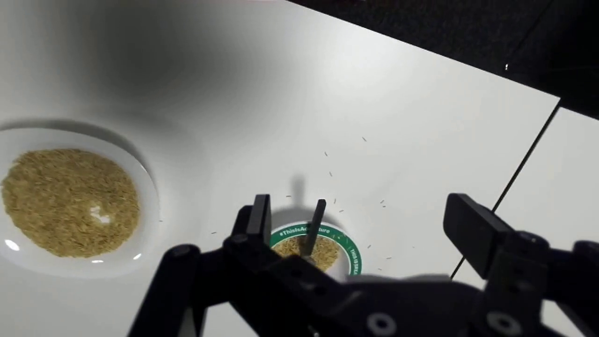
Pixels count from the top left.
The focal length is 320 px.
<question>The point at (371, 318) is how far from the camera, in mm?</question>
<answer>That's 74 millimetres.</answer>
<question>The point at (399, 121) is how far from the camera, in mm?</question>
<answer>That's 423 millimetres.</answer>
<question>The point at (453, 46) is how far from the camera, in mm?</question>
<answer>That's 1127 millimetres.</answer>
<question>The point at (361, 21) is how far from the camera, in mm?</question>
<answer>That's 1067 millimetres.</answer>
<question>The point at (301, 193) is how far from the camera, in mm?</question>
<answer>That's 452 millimetres.</answer>
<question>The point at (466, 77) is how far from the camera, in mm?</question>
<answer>That's 407 millimetres.</answer>
